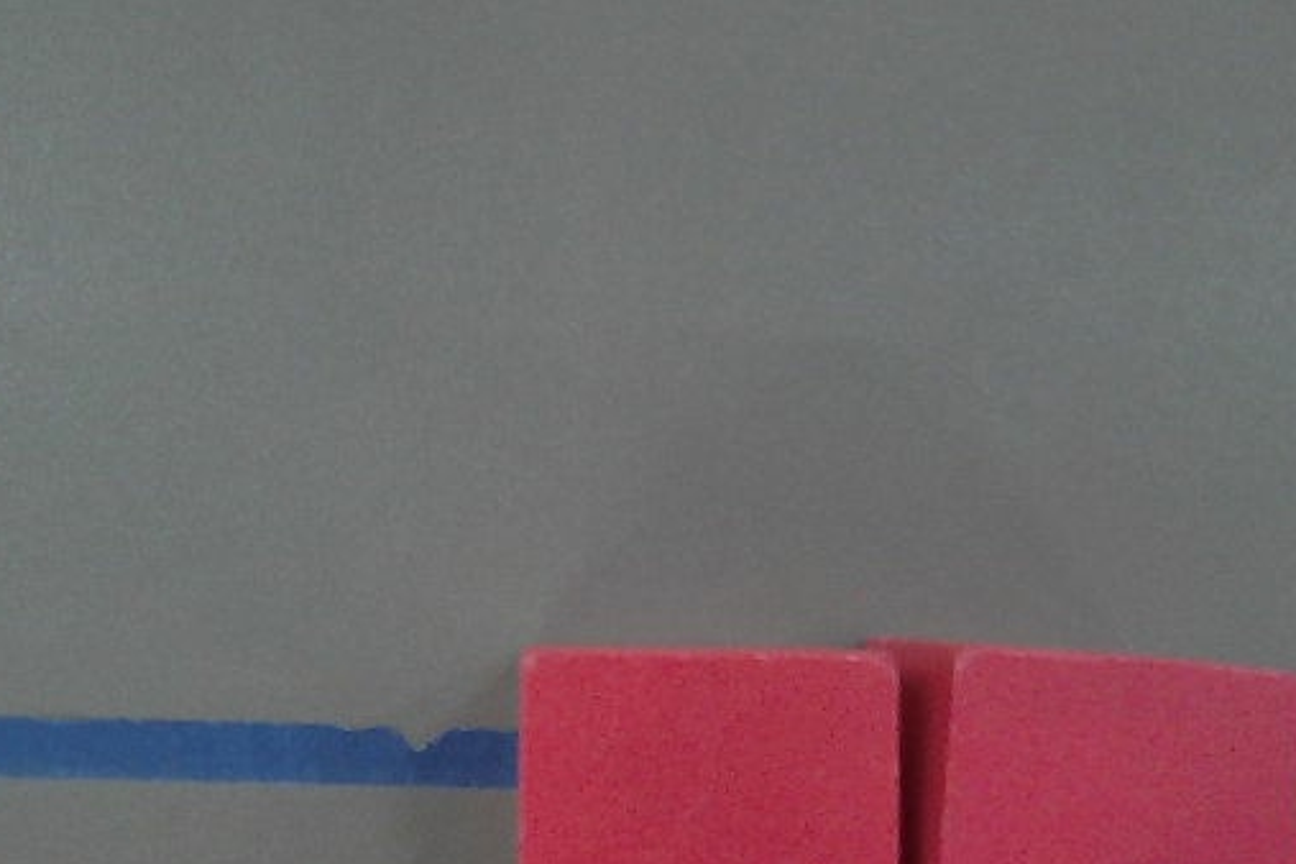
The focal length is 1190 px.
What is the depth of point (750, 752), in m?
0.159
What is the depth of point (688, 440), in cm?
20.9
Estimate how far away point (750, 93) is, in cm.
21.3
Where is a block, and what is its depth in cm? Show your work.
Pixel: (709, 791)
Edges: (522, 849), (898, 849)
Apparent size = 898 - 522 = 376 px
True size ≈ 5.0 cm
Distance = focal length × true size / apparent size = 1190 × 5.0 / 376 = 15.8 cm
